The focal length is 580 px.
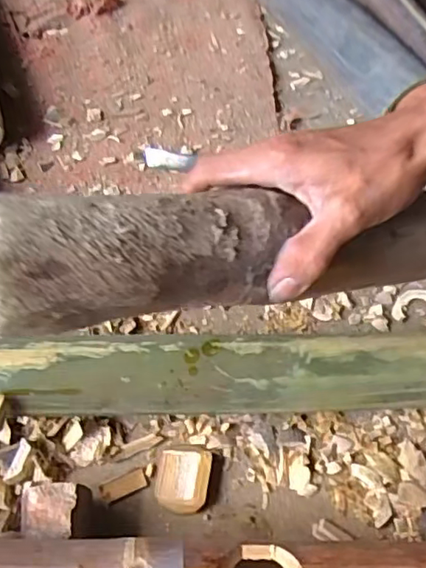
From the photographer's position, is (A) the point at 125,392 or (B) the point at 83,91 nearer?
(A) the point at 125,392

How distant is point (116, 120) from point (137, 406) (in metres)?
0.36

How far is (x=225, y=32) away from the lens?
74.8 cm

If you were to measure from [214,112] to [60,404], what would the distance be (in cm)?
39.2

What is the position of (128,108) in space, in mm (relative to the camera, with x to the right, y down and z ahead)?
(-97, -202, 659)

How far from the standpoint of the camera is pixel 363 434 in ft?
1.55

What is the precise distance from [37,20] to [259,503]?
667mm

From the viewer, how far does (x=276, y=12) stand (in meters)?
0.74

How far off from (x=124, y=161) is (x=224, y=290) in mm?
353

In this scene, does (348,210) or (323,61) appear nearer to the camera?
(348,210)

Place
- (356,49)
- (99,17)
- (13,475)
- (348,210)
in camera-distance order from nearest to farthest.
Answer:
(348,210)
(13,475)
(356,49)
(99,17)

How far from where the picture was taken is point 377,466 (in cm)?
45.7

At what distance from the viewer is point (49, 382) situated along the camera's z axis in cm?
41.5

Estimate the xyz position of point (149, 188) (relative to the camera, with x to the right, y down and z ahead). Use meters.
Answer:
(-0.066, -0.099, 0.598)

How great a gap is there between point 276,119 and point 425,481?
0.40 m

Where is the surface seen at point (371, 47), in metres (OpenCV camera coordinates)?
(0.166, -0.249, 0.625)

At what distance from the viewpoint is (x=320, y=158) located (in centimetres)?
29.6

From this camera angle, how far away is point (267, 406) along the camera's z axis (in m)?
0.44

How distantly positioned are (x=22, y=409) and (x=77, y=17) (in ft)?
1.88

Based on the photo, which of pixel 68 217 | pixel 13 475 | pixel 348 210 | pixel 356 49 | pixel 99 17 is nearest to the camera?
pixel 68 217

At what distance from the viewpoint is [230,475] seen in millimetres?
449

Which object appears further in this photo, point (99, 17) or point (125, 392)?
point (99, 17)

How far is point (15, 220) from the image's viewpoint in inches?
9.79
